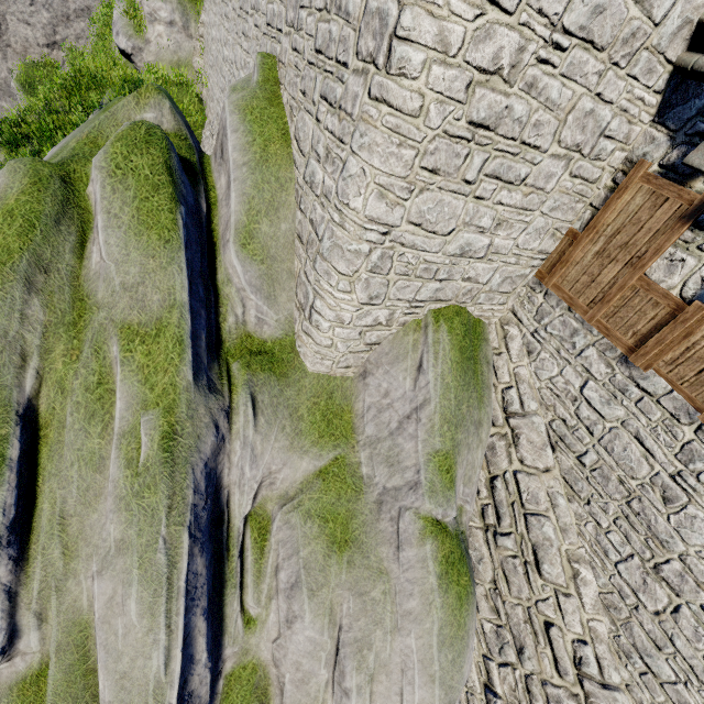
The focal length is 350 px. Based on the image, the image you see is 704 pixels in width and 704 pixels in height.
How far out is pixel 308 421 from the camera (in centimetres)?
661

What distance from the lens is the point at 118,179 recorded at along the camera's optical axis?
5219 mm

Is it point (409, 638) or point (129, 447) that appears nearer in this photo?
point (129, 447)

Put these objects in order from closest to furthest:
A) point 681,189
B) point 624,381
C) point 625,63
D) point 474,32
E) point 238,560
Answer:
1. point 474,32
2. point 625,63
3. point 681,189
4. point 624,381
5. point 238,560

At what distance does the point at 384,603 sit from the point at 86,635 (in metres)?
4.35

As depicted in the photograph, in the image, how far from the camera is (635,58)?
4.29 m

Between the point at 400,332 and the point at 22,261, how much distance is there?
18.6 ft

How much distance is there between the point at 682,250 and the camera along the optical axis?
4.84 m

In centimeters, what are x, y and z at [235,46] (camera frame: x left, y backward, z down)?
(343, -1039, -901)

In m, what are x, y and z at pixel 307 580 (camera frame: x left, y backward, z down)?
(0.78, -6.16, 3.99)

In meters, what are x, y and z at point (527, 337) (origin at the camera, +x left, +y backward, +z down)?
(-3.47, -6.95, -0.29)

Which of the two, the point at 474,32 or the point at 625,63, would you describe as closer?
the point at 474,32

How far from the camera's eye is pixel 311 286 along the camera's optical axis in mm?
5891

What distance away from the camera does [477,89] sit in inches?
153

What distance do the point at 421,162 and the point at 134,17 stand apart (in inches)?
853

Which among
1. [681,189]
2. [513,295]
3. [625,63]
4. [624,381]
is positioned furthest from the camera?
[513,295]

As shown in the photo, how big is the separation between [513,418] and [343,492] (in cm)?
363

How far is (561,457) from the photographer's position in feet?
21.1

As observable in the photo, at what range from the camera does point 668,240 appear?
16.1 feet

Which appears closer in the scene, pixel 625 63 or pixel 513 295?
pixel 625 63

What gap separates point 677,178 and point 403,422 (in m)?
5.32

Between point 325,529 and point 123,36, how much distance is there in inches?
945

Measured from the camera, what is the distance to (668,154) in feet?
16.2
